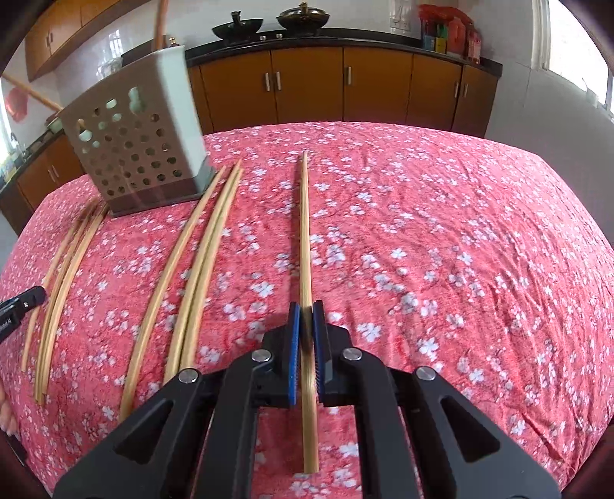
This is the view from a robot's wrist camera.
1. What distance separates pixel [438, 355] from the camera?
108 millimetres
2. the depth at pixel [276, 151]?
258 millimetres
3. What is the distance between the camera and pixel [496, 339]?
107 millimetres
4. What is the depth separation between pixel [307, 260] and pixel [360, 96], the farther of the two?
980 millimetres
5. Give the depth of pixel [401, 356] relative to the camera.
111 millimetres
